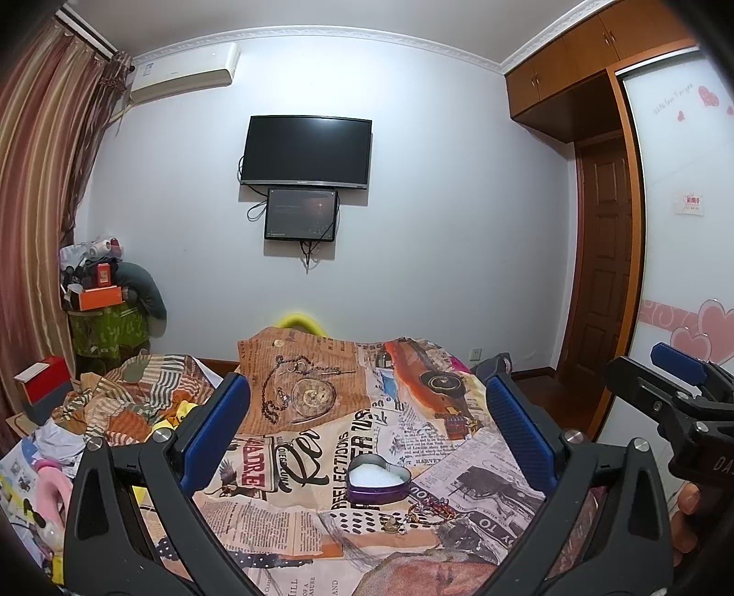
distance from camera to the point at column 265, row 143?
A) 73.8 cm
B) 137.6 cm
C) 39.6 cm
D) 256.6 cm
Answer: B) 137.6 cm
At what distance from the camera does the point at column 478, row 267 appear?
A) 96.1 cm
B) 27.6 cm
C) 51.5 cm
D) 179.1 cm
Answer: D) 179.1 cm
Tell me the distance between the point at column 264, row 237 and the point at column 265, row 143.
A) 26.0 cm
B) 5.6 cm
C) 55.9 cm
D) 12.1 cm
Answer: C) 55.9 cm
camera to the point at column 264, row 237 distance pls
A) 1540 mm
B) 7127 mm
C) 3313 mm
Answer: A) 1540 mm
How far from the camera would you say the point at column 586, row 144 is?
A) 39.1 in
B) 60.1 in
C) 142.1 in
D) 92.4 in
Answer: B) 60.1 in
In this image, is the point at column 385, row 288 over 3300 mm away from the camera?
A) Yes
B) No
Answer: B) No
